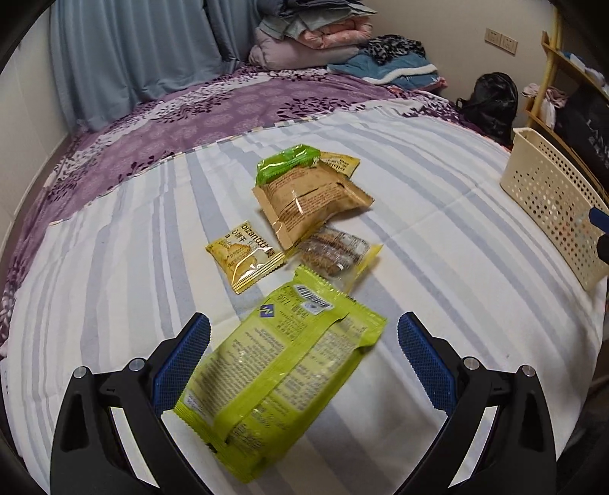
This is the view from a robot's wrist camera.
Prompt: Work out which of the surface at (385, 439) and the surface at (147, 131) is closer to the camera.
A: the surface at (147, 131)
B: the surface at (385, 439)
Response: B: the surface at (385, 439)

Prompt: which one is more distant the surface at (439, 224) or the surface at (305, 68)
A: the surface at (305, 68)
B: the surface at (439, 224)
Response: A: the surface at (305, 68)

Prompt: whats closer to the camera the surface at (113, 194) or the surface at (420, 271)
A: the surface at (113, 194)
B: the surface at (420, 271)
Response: B: the surface at (420, 271)

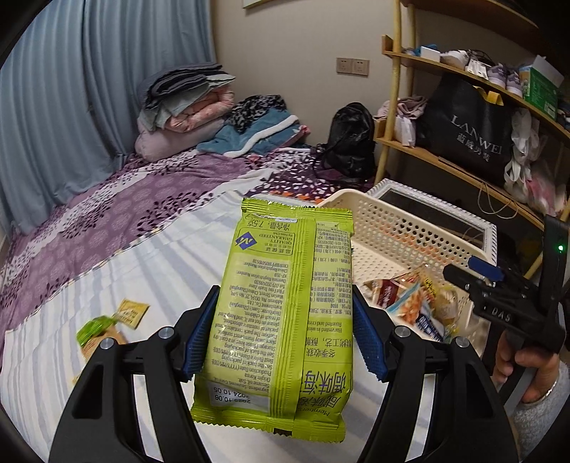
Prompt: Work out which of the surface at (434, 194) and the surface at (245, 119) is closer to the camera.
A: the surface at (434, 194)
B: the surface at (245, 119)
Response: A: the surface at (434, 194)

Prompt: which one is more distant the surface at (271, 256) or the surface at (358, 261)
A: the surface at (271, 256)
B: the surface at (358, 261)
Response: B: the surface at (358, 261)

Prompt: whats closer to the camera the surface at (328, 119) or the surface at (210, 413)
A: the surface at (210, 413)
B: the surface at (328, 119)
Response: A: the surface at (210, 413)

